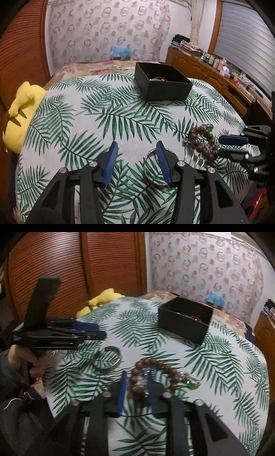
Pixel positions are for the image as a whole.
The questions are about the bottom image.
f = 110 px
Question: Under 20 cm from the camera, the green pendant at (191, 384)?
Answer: Yes.

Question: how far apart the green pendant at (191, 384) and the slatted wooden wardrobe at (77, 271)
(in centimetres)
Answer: It's about 107.1 cm.

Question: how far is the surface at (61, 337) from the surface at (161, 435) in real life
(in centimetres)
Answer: It's about 18.9 cm.

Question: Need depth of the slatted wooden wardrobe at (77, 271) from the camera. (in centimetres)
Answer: The camera is 63.7 cm from the slatted wooden wardrobe at (77, 271).

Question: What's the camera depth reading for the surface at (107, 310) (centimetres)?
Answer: About 38.5 cm from the camera.

